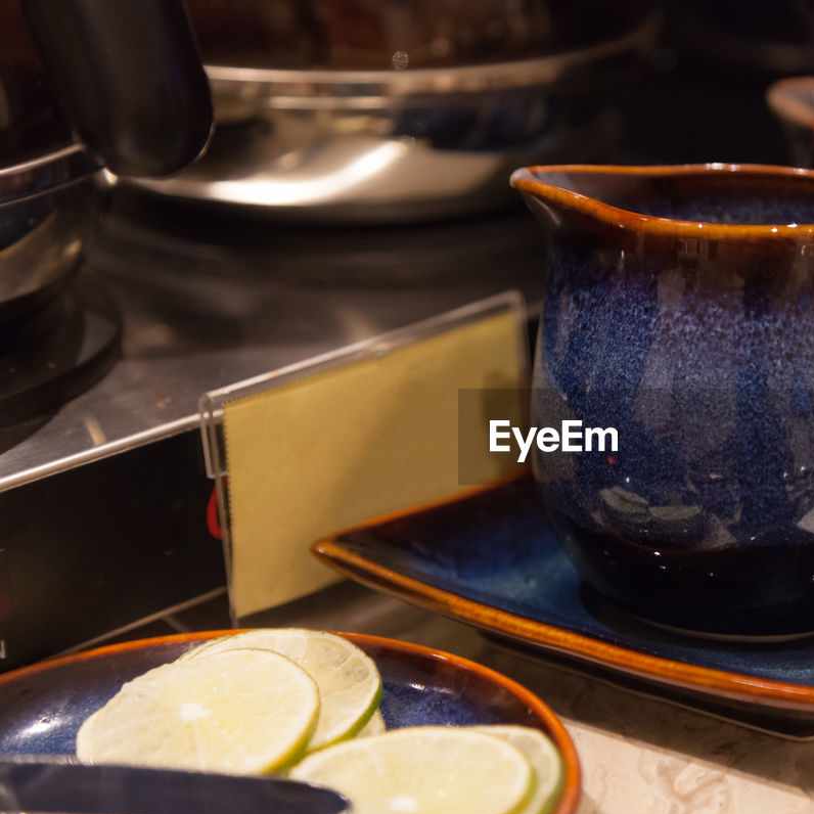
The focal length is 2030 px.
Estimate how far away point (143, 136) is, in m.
0.407
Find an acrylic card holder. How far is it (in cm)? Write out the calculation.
Pixel: (350, 440)
Endpoints: (224, 535), (525, 312)
Apparent size = sqrt((525 - 224)**2 + (535 - 312)**2) = 375 px
True size ~ 8.1 cm
Distance = focal length * true size / apparent size = 2030 * 8.1 / 375 = 43.8 cm
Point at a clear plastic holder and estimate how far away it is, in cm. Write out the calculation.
Pixel: (317, 369)
Endpoints: (205, 458), (515, 290)
Apparent size = sqrt((515 - 205)**2 + (458 - 290)**2) = 353 px
True size ~ 7.6 cm
Distance = focal length * true size / apparent size = 2030 * 7.6 / 353 = 43.7 cm
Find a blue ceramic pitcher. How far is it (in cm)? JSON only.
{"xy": [775, 391], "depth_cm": 37.9}
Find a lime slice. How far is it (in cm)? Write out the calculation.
Pixel: (209, 717)
Endpoints: (78, 732), (316, 701)
Apparent size = sqrt((316 - 78)**2 + (732 - 701)**2) = 240 px
True size ~ 4.3 cm
Distance = focal length * true size / apparent size = 2030 * 4.3 / 240 = 36.4 cm
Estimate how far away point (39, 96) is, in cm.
40.8
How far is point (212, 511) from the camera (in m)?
0.428
